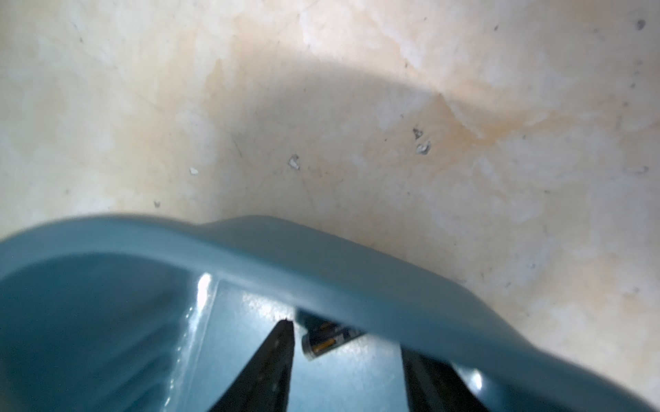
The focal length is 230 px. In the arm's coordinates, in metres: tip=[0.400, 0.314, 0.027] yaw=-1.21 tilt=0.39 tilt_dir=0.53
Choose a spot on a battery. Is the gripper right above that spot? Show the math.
Battery: at (331, 335)
Where the gripper would land: (348, 326)
Error right in the image ≈ -0.007 m
Error up in the image ≈ -0.004 m
Image right, in the arm's axes = (cos(yaw), sin(yaw)) = (cos(-1.21), sin(-1.21)) = (0.353, -0.936)
Image up, in the arm's axes = (-sin(yaw), cos(yaw)) = (0.936, 0.353)
Move = error right × image right + error up × image up = -0.007 × (0.353, -0.936) + (-0.004) × (0.936, 0.353) = (-0.006, 0.005) m
Target = tip + move = (0.400, 0.314) + (-0.006, 0.005) = (0.394, 0.319) m
Length of the move = √((-0.006)² + 0.005²) = 0.008 m
Lined up (within 0.02 m)? 0.008 < 0.02, so yes
